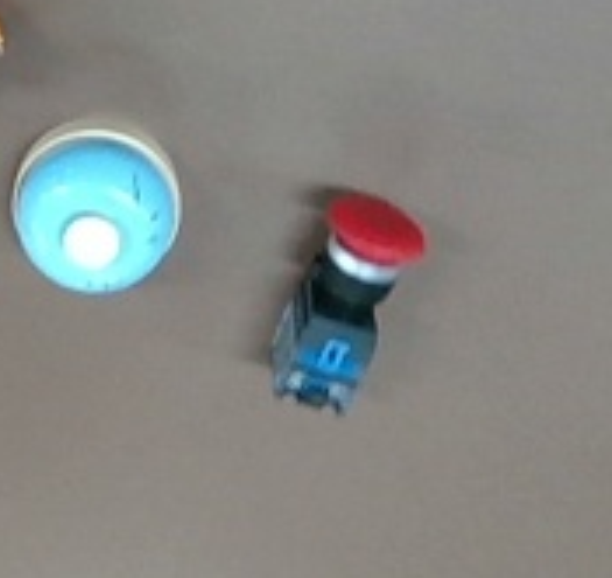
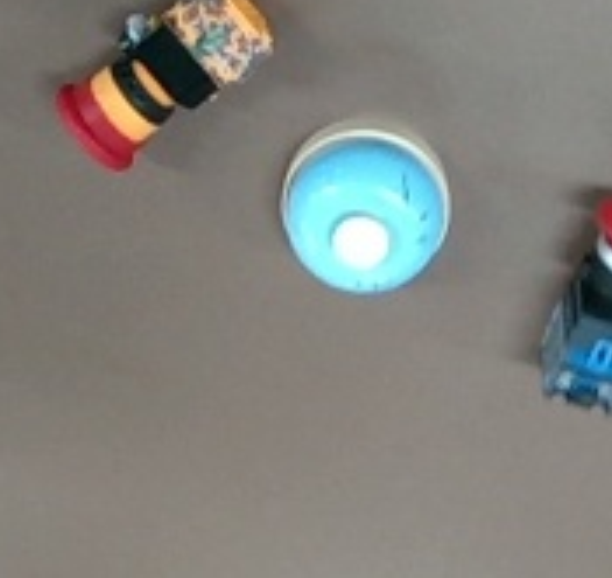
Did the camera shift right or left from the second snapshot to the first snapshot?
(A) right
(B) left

A

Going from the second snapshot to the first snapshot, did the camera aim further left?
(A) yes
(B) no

B

